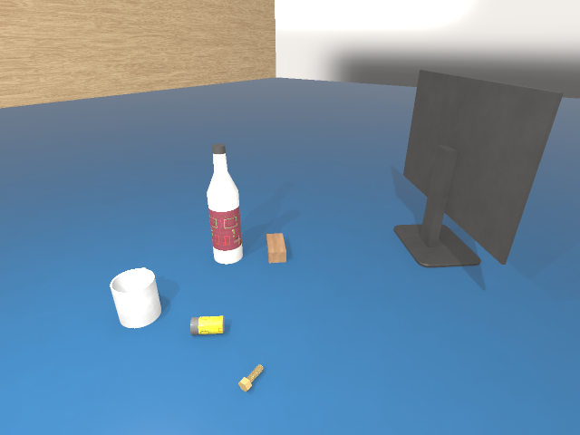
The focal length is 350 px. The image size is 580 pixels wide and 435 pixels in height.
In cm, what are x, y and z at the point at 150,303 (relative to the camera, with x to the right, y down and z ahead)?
(-27.8, 17.1, 69.5)

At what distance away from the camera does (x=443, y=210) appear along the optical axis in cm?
90.9

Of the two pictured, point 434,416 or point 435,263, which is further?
point 435,263

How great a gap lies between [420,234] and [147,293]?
0.734 meters

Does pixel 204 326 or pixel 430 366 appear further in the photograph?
pixel 204 326

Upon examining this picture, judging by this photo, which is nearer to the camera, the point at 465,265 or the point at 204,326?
the point at 204,326

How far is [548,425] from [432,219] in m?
0.506

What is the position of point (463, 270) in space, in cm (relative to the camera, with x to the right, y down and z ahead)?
(43.8, 13.4, 87.8)

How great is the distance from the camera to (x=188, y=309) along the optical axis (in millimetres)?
746

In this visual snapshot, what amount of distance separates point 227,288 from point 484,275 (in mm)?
626

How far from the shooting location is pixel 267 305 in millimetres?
757

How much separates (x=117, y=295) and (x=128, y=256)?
28.7 centimetres

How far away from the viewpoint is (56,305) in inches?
29.73

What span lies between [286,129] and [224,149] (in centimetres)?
157.8

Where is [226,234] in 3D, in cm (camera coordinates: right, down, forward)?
(-15.8, 4.2, 86.1)

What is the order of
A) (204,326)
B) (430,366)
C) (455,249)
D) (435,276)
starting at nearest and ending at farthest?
(430,366), (204,326), (435,276), (455,249)

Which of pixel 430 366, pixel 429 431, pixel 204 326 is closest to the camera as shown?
pixel 429 431

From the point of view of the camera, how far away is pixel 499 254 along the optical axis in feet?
2.313

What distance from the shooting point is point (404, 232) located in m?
1.033

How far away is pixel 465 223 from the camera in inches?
32.33

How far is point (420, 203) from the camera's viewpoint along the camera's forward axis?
4.083 feet

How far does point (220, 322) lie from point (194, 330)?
0.051 m

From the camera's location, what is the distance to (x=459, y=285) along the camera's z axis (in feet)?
2.707
